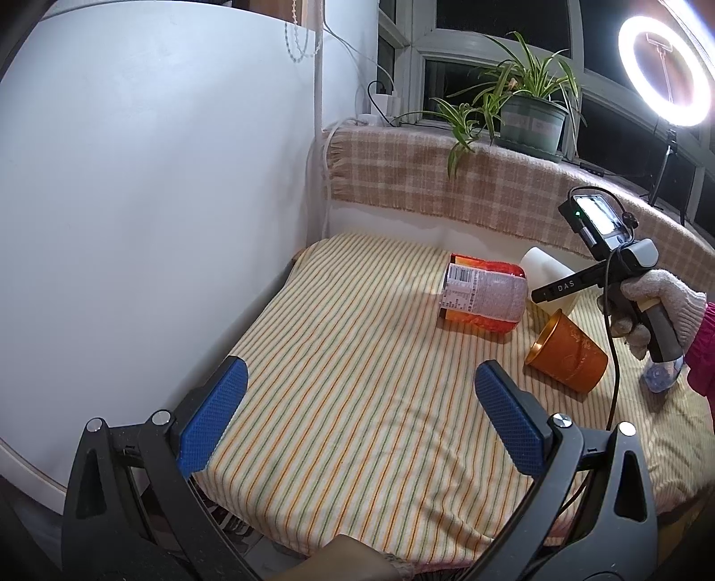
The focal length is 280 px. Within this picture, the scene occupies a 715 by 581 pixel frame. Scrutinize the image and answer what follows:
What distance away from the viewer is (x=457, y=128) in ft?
1.07

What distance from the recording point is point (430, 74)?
0.87m

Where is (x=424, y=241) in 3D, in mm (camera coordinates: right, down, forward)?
(119, -76, 483)

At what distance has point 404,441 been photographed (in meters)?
0.20

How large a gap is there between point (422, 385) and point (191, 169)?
32.6 cm

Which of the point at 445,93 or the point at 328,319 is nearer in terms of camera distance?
the point at 328,319

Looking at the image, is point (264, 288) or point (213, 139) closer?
point (213, 139)

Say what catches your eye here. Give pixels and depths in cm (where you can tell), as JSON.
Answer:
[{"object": "orange tumbler", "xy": [568, 353], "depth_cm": 20.8}, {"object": "glowing ring light", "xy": [662, 67]}, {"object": "potted plant", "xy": [527, 112], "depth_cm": 35.5}, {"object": "white wall", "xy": [134, 179], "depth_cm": 17.4}, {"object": "striped cloth", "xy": [358, 402], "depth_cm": 23.3}, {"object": "orange-labelled bottle", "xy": [485, 293], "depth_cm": 27.2}]

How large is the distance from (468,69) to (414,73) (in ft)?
0.76

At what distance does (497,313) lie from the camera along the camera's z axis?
27.0 centimetres

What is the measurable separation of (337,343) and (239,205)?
0.707ft

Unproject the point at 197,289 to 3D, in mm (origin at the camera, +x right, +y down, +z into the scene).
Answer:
(-194, 7, 292)

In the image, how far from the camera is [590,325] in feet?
1.01

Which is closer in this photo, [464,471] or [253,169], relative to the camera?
[464,471]

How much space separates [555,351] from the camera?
21.5 centimetres

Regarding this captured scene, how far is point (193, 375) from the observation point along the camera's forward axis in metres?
0.30

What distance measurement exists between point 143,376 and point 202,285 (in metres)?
0.13

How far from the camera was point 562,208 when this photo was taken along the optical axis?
0.797 ft
